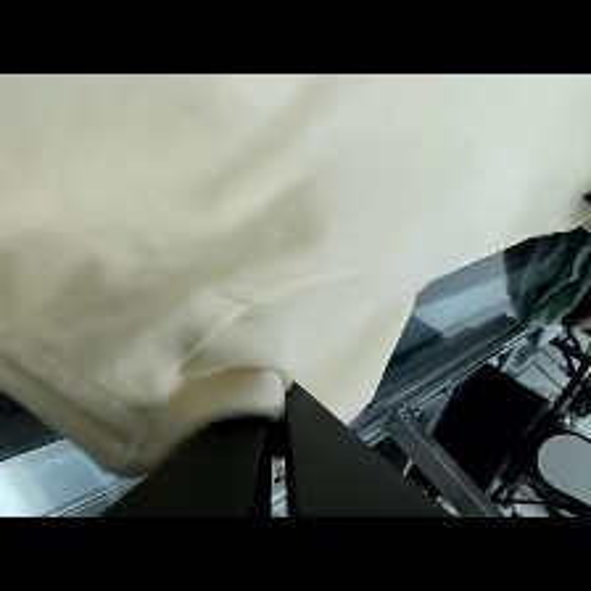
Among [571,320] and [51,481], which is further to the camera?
[571,320]

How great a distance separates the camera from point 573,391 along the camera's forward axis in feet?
8.41

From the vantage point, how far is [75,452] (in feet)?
0.75

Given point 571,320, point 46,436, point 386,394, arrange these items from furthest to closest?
1. point 571,320
2. point 386,394
3. point 46,436

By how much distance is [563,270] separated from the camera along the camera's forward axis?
78.5 cm

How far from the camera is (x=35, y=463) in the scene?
0.708 feet

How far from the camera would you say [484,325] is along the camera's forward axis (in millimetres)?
644

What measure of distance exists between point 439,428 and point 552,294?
0.30 meters

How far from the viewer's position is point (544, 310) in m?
0.82

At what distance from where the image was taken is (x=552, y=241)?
0.68m

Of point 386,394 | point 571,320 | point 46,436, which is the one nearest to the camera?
point 46,436

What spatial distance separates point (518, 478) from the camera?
1.976 ft

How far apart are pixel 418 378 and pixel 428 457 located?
0.322ft

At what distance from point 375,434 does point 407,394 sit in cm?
6.2

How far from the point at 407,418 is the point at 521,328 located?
34.3cm

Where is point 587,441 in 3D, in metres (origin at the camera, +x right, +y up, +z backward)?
(0.283, -0.124, -0.576)

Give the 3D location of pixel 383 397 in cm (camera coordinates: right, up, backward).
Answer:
(8.5, -7.1, -49.5)

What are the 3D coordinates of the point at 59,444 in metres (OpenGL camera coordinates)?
(-0.075, -0.048, -0.220)

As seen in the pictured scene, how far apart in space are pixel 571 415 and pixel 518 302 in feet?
7.01

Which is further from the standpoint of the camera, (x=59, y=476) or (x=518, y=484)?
(x=518, y=484)

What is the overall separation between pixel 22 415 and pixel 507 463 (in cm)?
50.2

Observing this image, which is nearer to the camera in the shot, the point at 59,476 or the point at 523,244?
the point at 59,476

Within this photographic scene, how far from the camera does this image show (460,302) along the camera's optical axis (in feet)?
1.68
